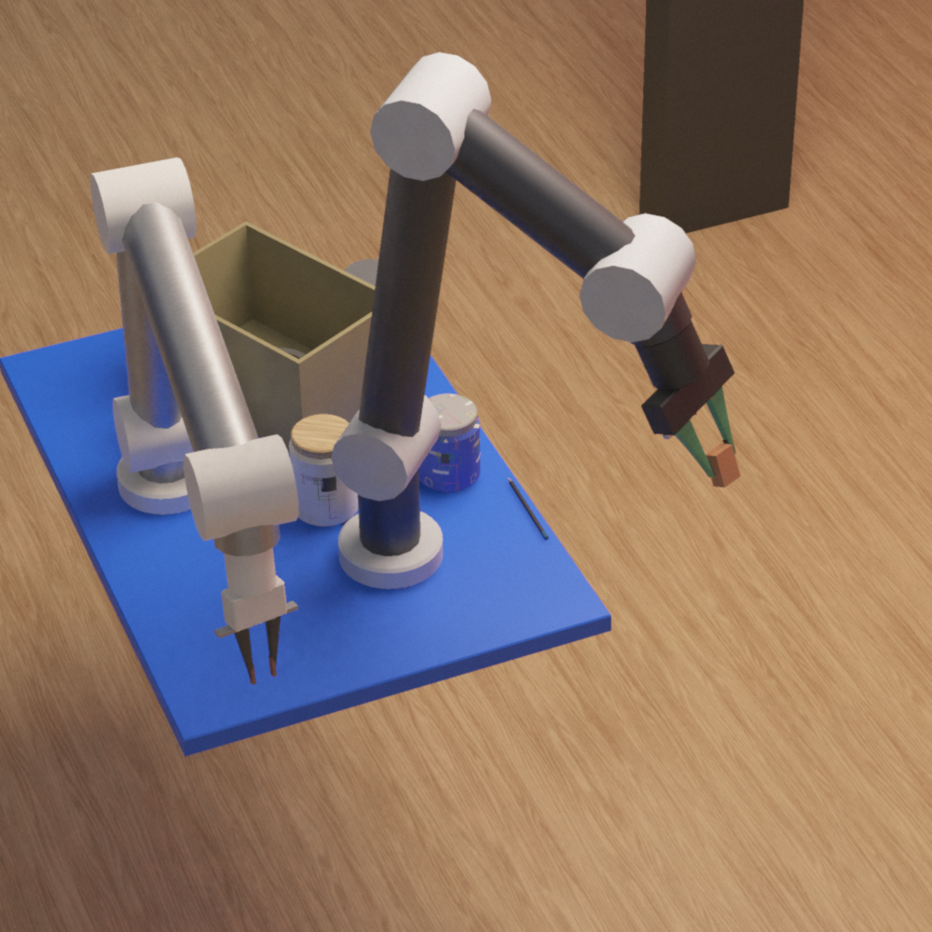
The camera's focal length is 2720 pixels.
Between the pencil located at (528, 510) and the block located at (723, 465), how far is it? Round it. Best guess: 45 centimetres.
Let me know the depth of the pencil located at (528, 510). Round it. Maybe 369 centimetres.
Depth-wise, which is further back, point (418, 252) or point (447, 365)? The farther one is point (447, 365).
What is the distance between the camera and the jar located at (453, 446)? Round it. It's 367 centimetres away.
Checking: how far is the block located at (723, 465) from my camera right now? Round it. Around 330 centimetres.
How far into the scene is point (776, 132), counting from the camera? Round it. Close to 545 centimetres.
